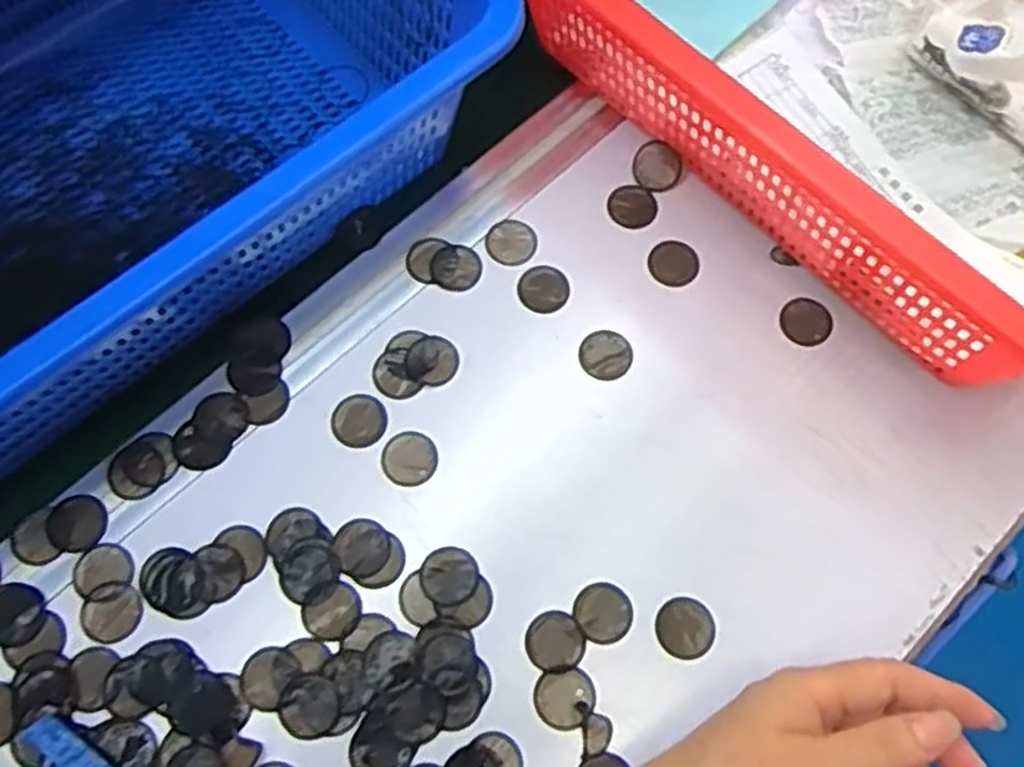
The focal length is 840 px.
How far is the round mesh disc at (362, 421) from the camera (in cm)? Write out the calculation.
Edges: (330, 422), (387, 422)
True size ≈ 2.9 cm
Size in pixels = 387 − 330 = 57 px
Depth = focal length × true size / size in pixels = 840 × 2.9 / 57 = 42.7 cm
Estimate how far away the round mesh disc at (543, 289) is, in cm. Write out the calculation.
Edges: (516, 289), (570, 289)
True size ≈ 2.9 cm
Size in pixels = 570 − 516 = 54 px
Depth = focal length × true size / size in pixels = 840 × 2.9 / 54 = 45.1 cm
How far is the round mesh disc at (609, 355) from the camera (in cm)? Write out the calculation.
Edges: (578, 355), (633, 355)
True size ≈ 2.9 cm
Size in pixels = 633 − 578 = 55 px
Depth = focal length × true size / size in pixels = 840 × 2.9 / 55 = 44.3 cm
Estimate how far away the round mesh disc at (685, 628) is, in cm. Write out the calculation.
Edges: (685, 596), (685, 660)
True size ≈ 3.0 cm
Size in pixels = 660 − 596 = 64 px
Depth = focal length × true size / size in pixels = 840 × 3.0 / 64 = 39.4 cm
